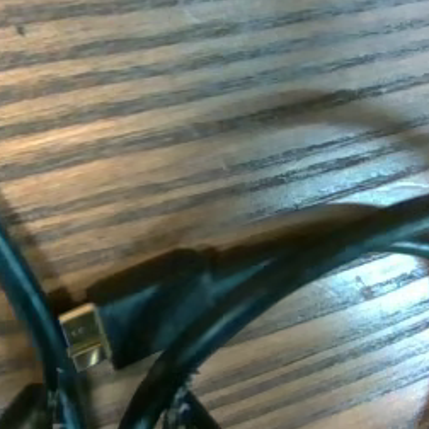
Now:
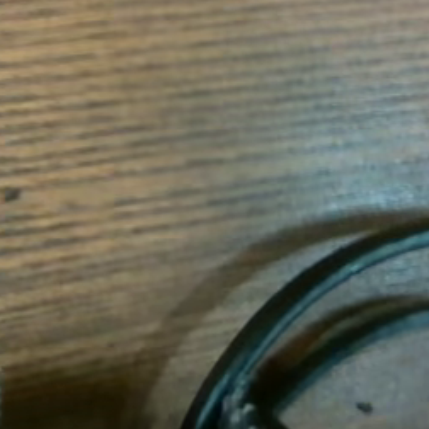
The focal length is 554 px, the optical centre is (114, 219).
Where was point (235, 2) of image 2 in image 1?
out of view
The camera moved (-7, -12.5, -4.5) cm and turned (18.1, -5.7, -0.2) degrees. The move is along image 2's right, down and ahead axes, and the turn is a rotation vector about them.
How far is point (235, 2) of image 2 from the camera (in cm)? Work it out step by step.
In image 1: out of view, so can't triangulate
Depth by eye ≈ 11.1 cm
